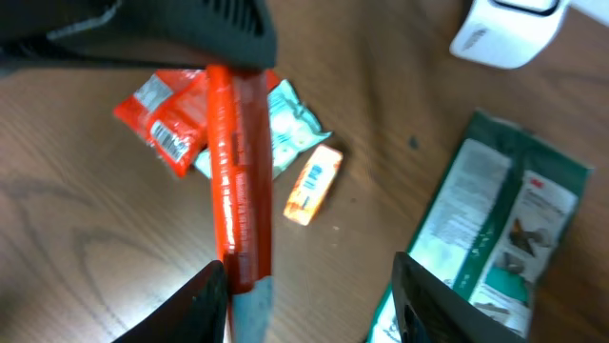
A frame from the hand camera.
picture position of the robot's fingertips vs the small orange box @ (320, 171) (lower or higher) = Lower
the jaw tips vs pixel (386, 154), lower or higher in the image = Lower
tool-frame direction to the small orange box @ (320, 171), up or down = Down
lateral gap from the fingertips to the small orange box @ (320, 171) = Right 16 millimetres
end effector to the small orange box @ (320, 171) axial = 189 millimetres
